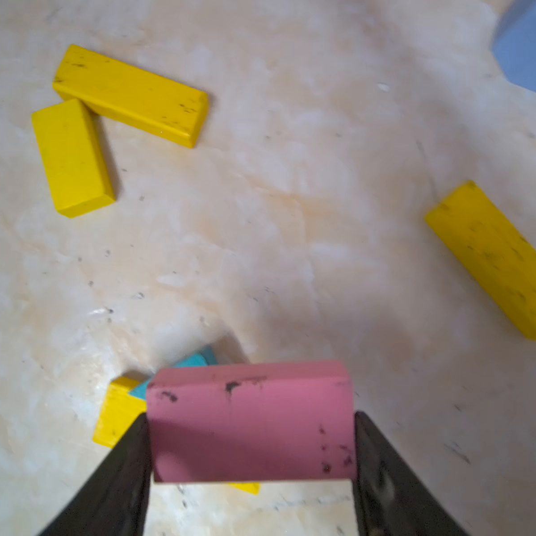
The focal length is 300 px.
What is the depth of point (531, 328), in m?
0.171
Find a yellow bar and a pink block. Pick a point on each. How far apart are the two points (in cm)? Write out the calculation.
Yellow bar: pixel (125, 94), depth ≈ 18.3 cm
Pink block: pixel (244, 423), depth ≈ 8.7 cm
Offset across the image ≈ 15.7 cm
Depth offset = 18.3 - 8.7 = 9.6 cm
Total distance = sqrt(offset across the image^2 + depth offset^2) = sqrt(15.7^2 + 9.6^2) = 18.4 cm
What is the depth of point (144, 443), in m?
0.088
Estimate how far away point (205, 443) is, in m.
0.089
